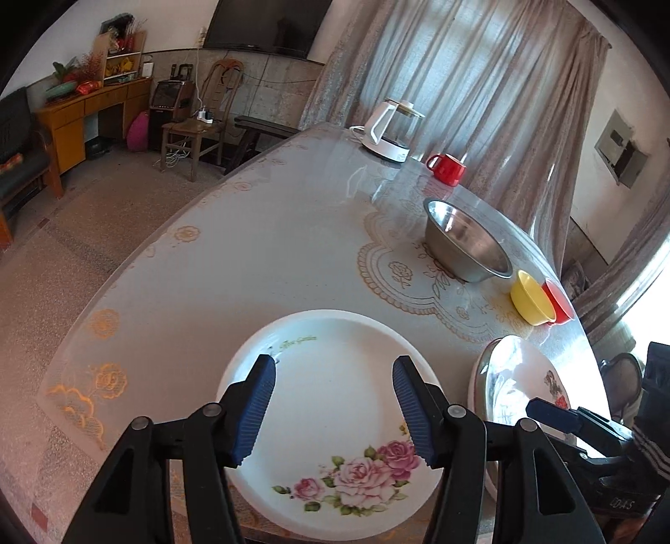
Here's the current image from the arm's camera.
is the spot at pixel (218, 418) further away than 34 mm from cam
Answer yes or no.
Yes.
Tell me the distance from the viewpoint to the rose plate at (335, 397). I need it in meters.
0.164 m.
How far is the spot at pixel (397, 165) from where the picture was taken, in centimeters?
63.0 cm.
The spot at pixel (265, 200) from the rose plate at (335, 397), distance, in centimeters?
24.4 cm.
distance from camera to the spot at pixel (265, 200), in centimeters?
29.8 cm.
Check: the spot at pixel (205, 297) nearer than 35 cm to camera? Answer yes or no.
Yes.
